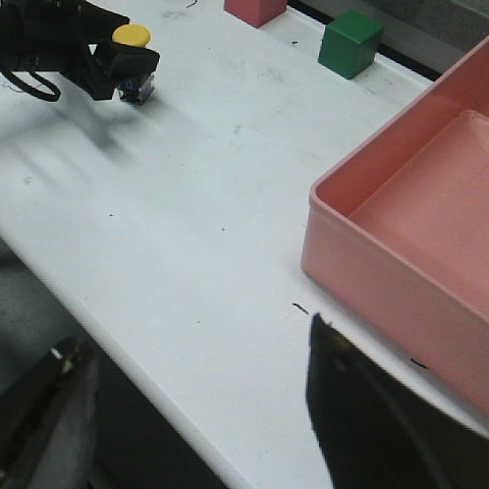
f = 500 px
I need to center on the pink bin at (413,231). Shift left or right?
Right.
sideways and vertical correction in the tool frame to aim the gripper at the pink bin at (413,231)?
Right 197 millimeters / down 89 millimeters.
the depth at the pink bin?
Around 458 millimeters.
